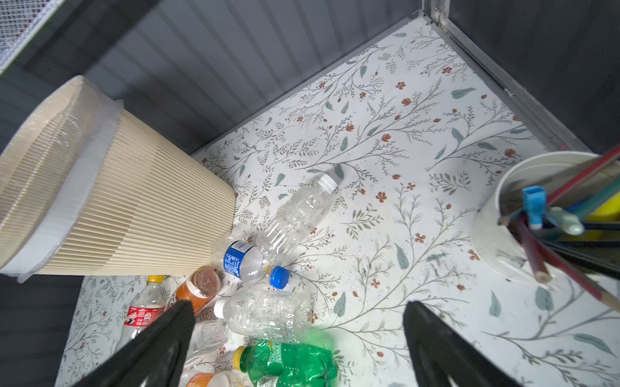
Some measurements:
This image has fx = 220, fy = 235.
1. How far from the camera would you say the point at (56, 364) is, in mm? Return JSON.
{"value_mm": 609}
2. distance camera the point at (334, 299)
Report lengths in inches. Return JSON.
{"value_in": 12.9}
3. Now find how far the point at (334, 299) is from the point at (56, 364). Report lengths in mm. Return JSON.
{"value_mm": 843}
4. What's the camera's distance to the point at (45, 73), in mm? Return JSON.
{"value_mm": 432}
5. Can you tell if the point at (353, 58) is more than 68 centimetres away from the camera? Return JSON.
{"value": false}
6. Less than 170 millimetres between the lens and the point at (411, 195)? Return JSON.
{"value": false}
